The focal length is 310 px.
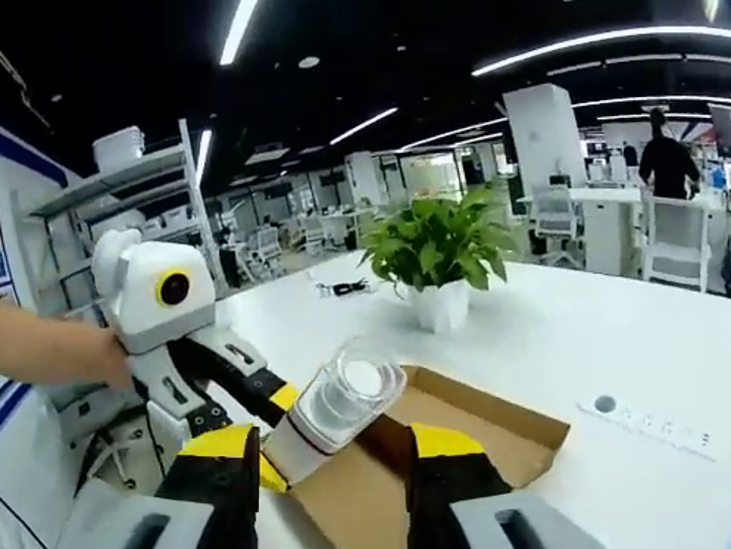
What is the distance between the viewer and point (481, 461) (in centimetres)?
7.6

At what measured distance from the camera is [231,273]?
8.977 ft

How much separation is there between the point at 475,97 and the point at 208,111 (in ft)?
14.268

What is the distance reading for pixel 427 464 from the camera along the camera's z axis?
7.7 centimetres

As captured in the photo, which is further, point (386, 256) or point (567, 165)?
point (567, 165)

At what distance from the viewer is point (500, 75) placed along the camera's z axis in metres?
3.743

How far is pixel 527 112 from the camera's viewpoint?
4.326 m

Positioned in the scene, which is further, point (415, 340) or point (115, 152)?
point (115, 152)

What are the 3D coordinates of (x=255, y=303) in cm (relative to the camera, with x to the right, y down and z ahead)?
(-50.7, 13.4, 136.3)

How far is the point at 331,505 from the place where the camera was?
32.0cm

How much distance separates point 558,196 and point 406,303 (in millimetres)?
2626

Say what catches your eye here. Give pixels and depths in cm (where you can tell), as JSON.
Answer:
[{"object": "box", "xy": [515, 448], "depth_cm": 33.1}, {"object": "bottle", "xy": [343, 393], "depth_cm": 9.9}, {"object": "white table", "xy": [622, 343]}, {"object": "power strip", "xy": [647, 423]}, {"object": "potted green plant", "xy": [437, 246], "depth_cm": 65.2}]

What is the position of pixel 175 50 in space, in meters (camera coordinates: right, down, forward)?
(-1.458, -1.876, 1.672)

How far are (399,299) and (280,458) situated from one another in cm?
89.8

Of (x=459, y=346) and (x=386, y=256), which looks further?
(x=386, y=256)

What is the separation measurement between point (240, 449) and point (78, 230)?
386.6 centimetres

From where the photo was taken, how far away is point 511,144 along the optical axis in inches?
196.93

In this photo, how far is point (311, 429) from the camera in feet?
0.349
